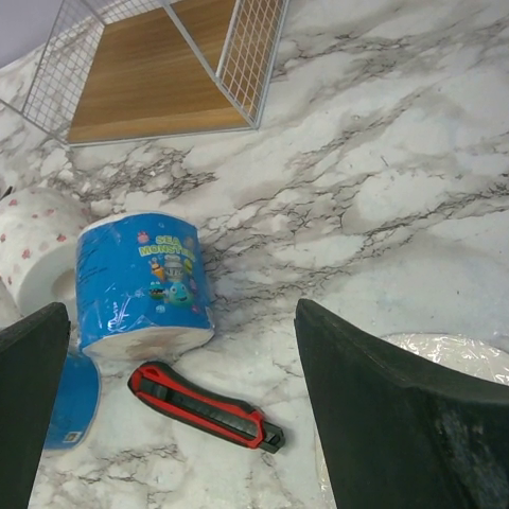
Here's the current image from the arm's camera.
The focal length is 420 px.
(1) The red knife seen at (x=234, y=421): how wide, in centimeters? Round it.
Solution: 3 centimeters.
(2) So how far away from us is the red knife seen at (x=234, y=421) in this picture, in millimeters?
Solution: 333 millimeters.
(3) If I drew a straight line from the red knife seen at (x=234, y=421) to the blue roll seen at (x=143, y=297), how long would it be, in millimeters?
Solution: 126 millimeters.
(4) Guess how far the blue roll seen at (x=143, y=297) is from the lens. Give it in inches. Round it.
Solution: 12 inches.
